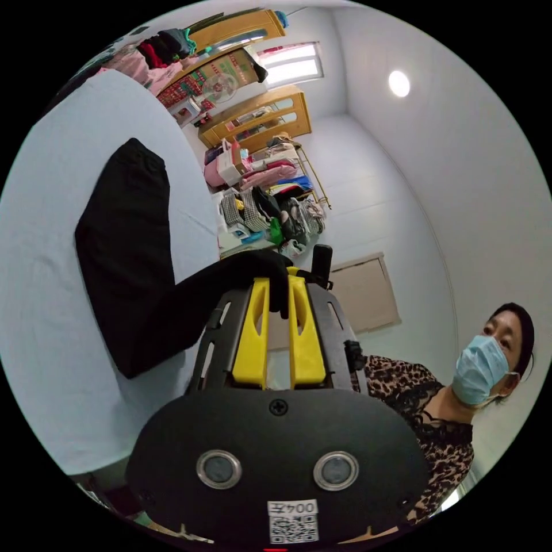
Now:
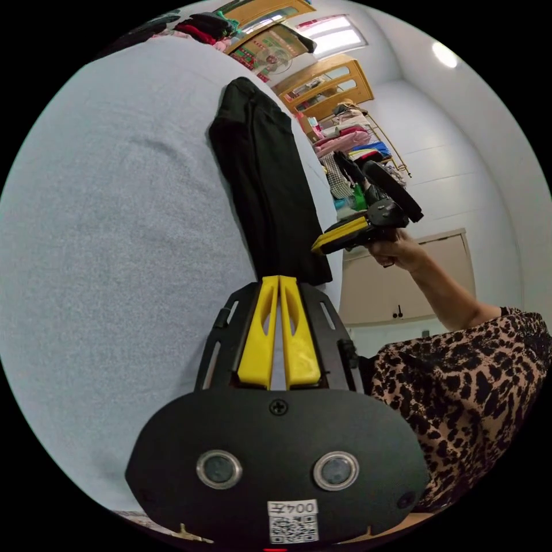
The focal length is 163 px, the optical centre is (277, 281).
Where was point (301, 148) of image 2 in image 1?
[184, 201]
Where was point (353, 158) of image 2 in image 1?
[273, 193]
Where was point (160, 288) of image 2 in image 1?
[54, 352]
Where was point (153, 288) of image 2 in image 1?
out of view
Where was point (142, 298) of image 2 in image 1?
out of view
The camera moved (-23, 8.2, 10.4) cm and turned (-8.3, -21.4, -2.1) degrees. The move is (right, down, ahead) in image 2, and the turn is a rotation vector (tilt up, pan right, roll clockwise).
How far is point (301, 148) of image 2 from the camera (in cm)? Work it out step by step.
Same point in image 1: (184, 201)
Lens distortion: too large to triangulate
Estimated depth ≈ 48.3 cm
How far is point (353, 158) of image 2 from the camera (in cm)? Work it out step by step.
Same point in image 1: (273, 193)
Lens distortion: too large to triangulate
Estimated depth ≈ 139.9 cm
